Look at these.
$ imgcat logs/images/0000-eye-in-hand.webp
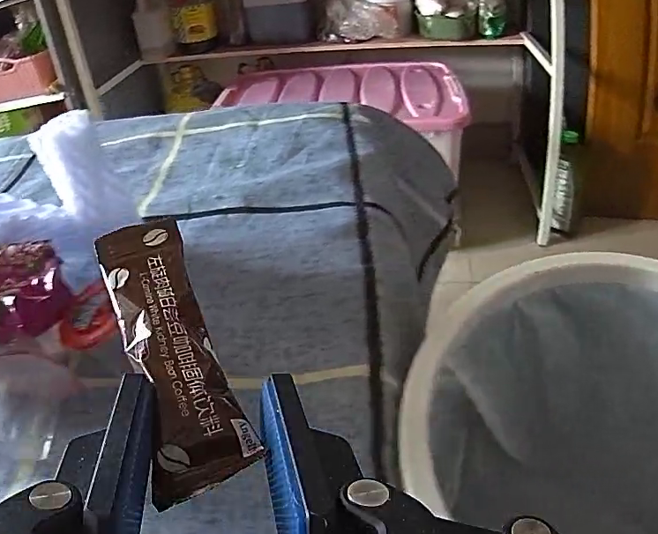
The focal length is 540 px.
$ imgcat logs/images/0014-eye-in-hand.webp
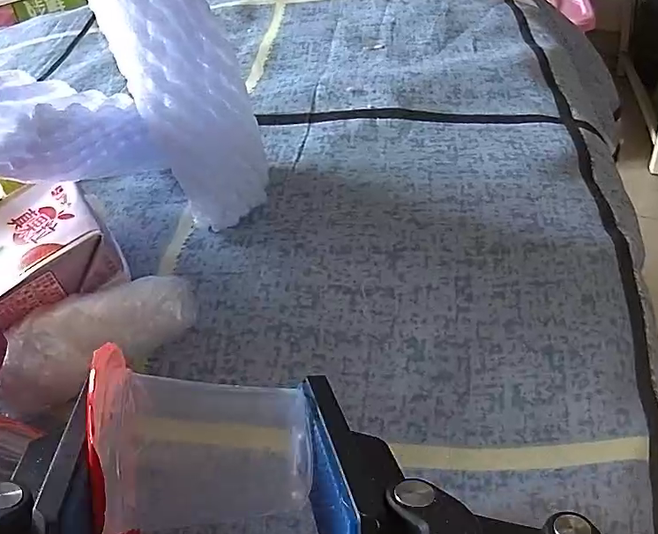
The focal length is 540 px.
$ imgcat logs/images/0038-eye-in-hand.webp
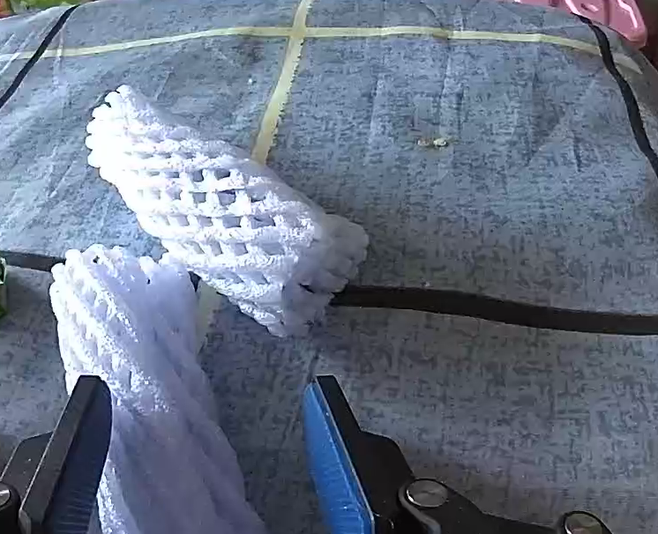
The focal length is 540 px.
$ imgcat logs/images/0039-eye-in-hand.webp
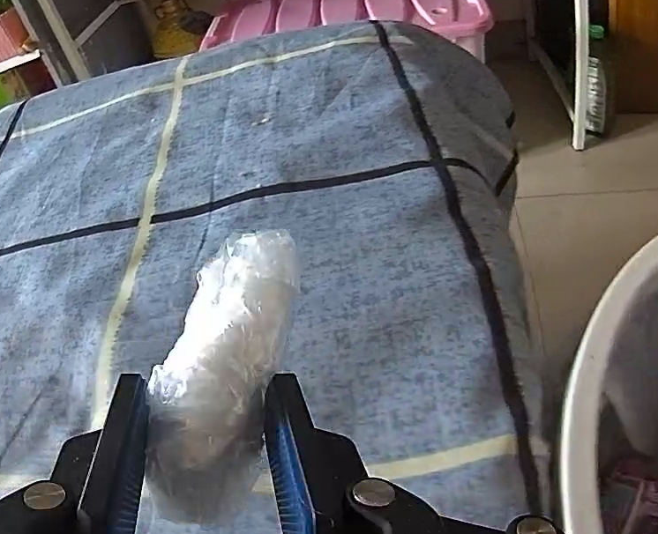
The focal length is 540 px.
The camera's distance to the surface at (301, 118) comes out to 32.4 cm.
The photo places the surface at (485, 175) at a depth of 28.5 cm.
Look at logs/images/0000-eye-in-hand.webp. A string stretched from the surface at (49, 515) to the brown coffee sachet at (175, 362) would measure 5.9 cm.
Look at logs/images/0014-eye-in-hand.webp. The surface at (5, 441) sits 11.9 cm from the camera.
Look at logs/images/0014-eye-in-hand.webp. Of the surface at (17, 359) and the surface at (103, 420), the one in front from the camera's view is the surface at (103, 420).
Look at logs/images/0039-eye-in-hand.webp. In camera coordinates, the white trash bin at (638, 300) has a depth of 19.4 cm.
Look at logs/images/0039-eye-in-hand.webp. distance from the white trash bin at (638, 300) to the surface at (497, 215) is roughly 8.6 cm
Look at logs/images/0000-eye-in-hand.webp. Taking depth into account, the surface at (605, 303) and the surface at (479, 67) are 116.1 cm apart.
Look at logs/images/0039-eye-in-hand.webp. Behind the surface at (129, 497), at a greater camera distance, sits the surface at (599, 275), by 74.9 cm.
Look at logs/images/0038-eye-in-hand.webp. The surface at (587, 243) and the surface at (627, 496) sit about 8.0 cm from each other.
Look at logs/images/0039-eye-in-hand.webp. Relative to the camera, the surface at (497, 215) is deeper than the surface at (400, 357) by 6.0 cm.
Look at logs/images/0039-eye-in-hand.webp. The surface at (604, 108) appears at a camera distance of 99.0 cm.
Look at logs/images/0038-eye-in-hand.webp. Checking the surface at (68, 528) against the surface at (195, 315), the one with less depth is the surface at (68, 528).
